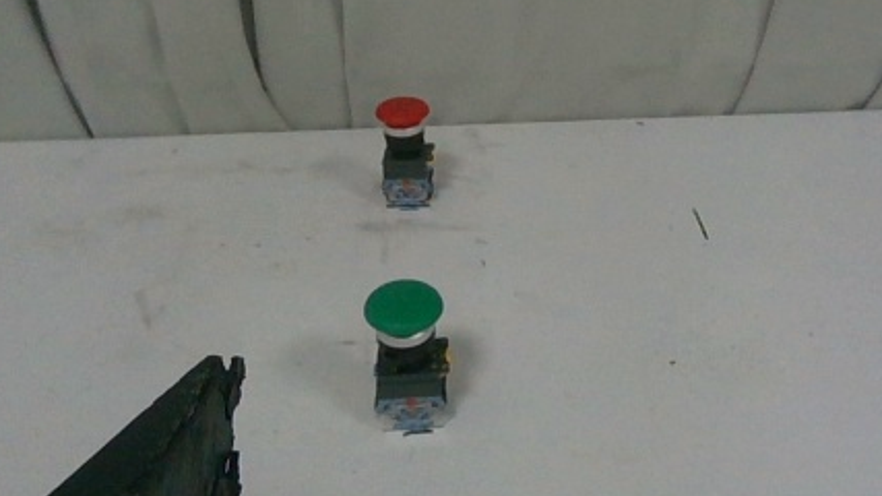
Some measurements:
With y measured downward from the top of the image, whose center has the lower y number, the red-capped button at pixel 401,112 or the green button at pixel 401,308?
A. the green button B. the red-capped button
B.
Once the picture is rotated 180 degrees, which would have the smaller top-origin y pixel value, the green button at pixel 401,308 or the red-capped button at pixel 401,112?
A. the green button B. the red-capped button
A.
